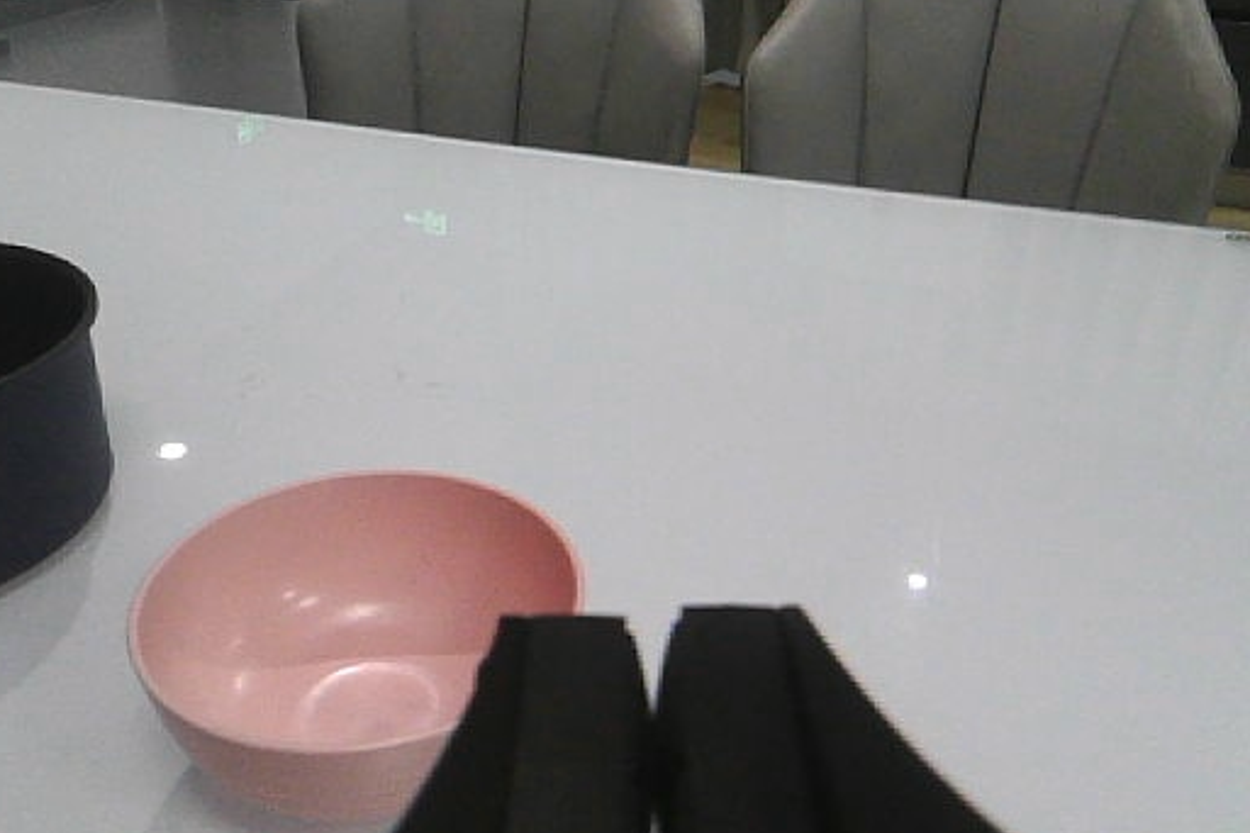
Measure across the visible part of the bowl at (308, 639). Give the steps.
Real size ≈ 12.9 cm
Edges: (207, 770), (461, 481)
Size in the image = √((461 − 207)² + (770 − 481)²) = 385 px
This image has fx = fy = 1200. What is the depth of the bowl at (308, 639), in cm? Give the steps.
Depth = focal length × real size ÷ size in the image = 1200 × 12.9 ÷ 385 = 40.2 cm
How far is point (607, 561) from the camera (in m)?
0.487
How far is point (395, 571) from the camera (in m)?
0.427
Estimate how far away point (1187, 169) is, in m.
1.142
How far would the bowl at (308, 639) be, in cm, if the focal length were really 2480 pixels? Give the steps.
Depth = focal length × real size ÷ size in the image = 2480 × 12.9 ÷ 385 = 83.1 cm
